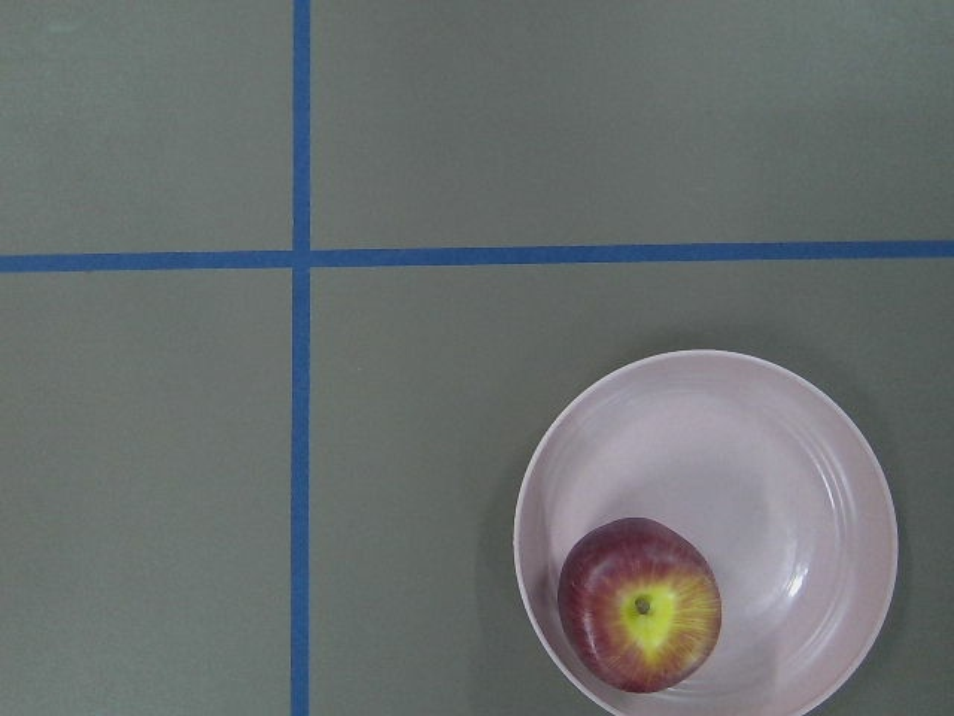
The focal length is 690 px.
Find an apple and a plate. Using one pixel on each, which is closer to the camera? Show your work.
Apple: pixel (637, 595), depth ≈ 31.8 cm
Plate: pixel (720, 446), depth ≈ 38.4 cm
Depths: 31.8 < 38.4
Closer: apple
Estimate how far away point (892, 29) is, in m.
0.402
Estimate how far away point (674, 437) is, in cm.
38.5
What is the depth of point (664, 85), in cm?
40.2
